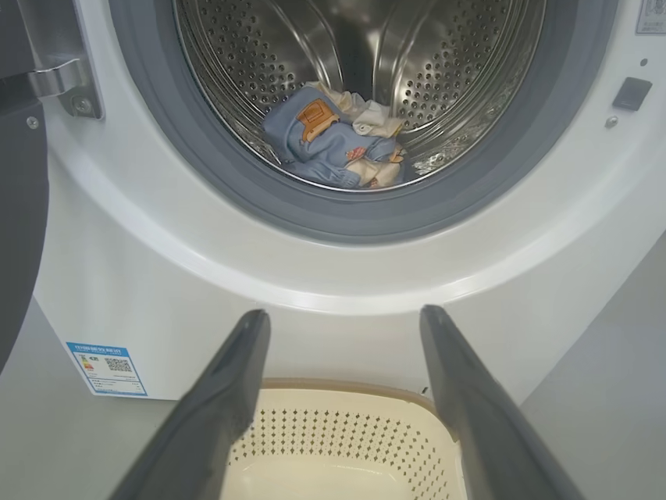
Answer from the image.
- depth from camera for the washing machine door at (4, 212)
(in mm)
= 224
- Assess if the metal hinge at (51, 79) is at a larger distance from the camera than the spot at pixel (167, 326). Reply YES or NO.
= NO.
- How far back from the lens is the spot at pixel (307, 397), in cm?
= 42.3
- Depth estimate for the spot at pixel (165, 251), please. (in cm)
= 33.7
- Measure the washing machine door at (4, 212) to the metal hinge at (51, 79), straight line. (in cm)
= 8.3
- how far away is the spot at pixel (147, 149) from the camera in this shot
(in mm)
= 287
